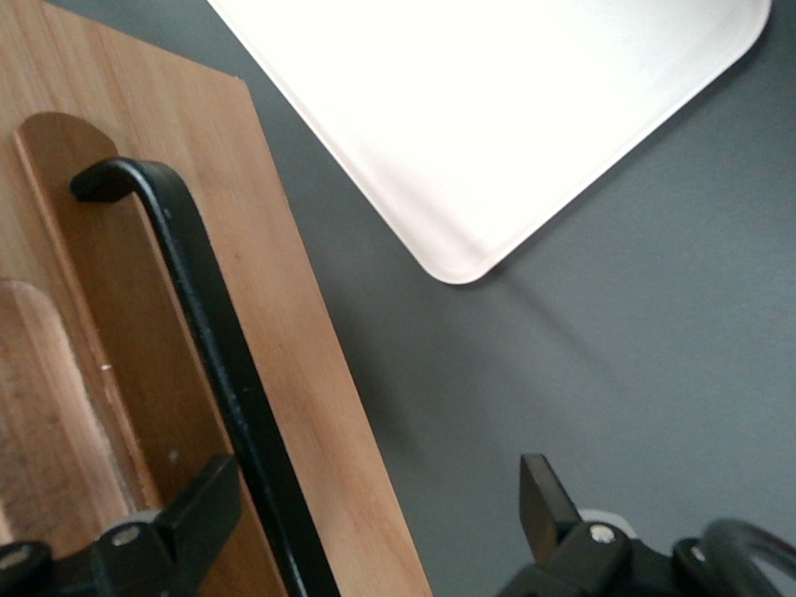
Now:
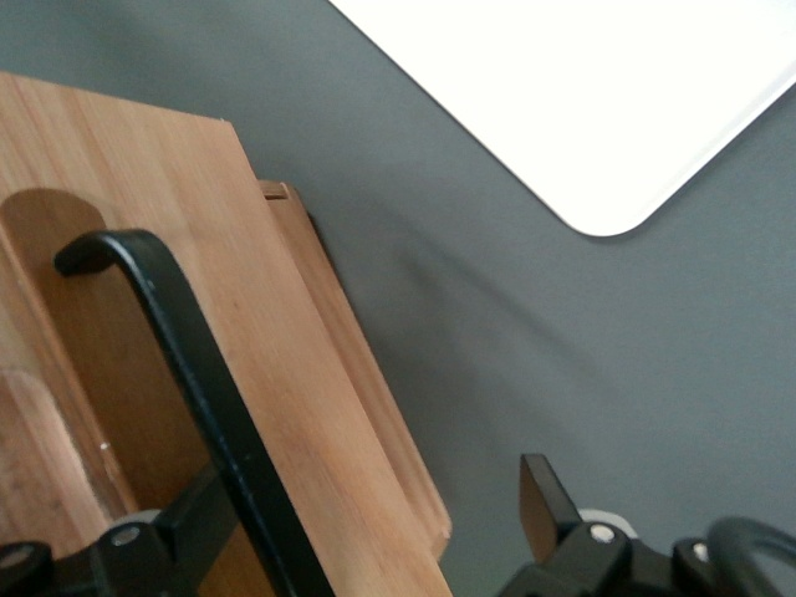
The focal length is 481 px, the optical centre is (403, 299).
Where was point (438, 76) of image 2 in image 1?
[328, 126]
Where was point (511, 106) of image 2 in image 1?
[386, 161]
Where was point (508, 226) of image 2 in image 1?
[378, 265]
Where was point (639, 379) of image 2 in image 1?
[477, 410]
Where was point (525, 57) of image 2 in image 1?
[399, 120]
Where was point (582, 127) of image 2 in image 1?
[441, 187]
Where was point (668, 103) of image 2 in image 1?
[509, 177]
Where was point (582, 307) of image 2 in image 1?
[434, 343]
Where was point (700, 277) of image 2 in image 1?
[528, 329]
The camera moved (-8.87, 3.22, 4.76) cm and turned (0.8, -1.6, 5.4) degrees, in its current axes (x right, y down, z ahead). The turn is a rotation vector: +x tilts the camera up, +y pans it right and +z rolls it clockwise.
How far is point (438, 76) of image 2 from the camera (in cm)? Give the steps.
Match in image 1: (328, 126)
Lens distortion: small
Without the rotation = (328, 126) rotated by (-0.8, 1.6, -5.4) degrees = (327, 141)
Shift in x = 327 − 438 = -111 px
Pixels from centre = 327 − 403 = -76 px
Depth = (focal length × move right − pixels from centre × move ahead) ÷ shift = (481 × (-8.87) − (-76) × 4.76) ÷ (-111) = (-4266.47 − (-361.76)) ÷ (-111) = -3904.71 ÷ (-111) = 35.2 cm
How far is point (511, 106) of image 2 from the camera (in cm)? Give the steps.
Match in image 1: (386, 161)
Lens distortion: small
Without the rotation = (386, 161) rotated by (-0.8, 1.6, -5.4) degrees = (387, 170)
Shift in x = 387 − 511 = -124 px
Pixels from centre = 387 − 403 = -16 px
Depth = (focal length × move right − pixels from centre × move ahead) ÷ shift = (481 × (-8.87) − (-16) × 4.76) ÷ (-124) = (-4266.47 − (-76.16)) ÷ (-124) = -4190.31 ÷ (-124) = 33.8 cm
